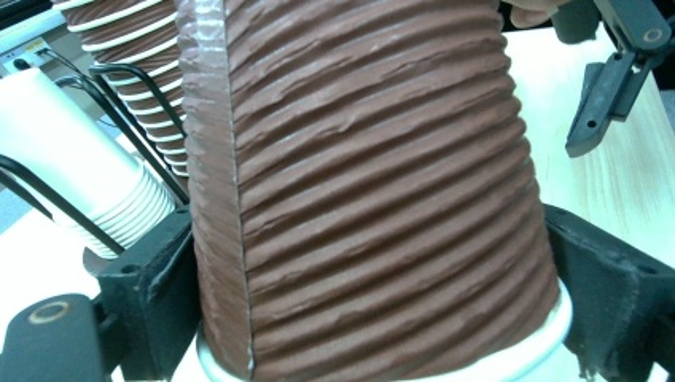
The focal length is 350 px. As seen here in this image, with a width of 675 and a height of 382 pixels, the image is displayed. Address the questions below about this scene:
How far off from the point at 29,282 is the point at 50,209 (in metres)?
0.12

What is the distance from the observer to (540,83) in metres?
0.31

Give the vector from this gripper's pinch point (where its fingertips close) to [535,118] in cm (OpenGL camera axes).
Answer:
(15.4, 6.7, -16.9)

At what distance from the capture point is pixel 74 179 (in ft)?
0.76

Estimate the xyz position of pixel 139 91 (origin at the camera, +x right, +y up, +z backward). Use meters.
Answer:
(-0.156, 0.079, -0.271)

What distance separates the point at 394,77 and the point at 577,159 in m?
0.25

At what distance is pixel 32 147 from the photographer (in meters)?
0.21

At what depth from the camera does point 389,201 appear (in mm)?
52

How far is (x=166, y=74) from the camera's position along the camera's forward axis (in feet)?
0.87

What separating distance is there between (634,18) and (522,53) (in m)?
0.24

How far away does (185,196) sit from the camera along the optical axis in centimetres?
30.1

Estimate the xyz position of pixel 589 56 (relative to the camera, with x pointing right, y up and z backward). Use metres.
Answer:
(0.238, 0.128, -0.323)

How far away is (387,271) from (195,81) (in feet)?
0.15

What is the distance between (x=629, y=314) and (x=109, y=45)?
0.31 metres

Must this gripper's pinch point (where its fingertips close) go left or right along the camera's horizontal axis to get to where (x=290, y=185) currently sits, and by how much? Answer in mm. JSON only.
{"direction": "left", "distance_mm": 17}

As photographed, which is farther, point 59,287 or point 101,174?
point 59,287

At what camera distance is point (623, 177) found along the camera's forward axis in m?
0.22

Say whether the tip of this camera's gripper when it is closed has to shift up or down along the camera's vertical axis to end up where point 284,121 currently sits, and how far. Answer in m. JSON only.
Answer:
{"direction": "up", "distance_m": 0.018}

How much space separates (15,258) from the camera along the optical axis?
13.40 inches

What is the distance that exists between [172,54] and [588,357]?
29.7cm

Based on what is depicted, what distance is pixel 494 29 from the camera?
0.06 m

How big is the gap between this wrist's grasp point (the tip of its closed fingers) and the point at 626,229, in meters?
0.18

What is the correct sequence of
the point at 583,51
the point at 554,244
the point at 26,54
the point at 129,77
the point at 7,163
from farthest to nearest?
the point at 26,54 → the point at 583,51 → the point at 129,77 → the point at 7,163 → the point at 554,244

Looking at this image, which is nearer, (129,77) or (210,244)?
(210,244)

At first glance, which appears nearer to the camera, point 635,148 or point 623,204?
point 623,204

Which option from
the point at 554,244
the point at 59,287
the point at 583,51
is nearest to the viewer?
the point at 554,244

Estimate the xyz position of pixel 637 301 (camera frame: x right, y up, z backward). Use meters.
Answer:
(0.051, -0.019, -0.058)
